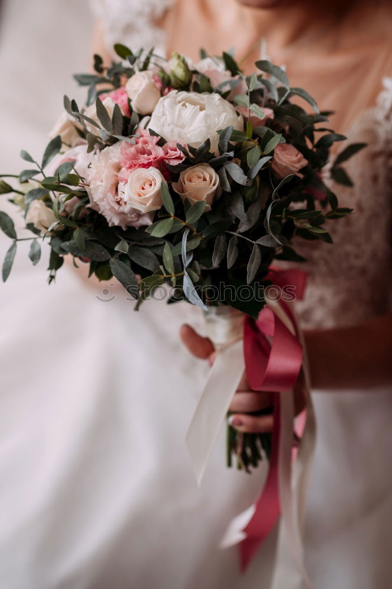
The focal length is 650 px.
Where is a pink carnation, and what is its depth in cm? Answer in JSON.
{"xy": [110, 190], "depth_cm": 52.0}
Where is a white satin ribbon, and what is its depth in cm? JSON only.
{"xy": [217, 384], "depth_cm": 66.4}
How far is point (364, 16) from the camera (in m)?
0.82
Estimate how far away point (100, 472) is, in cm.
72.5
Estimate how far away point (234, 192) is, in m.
0.53
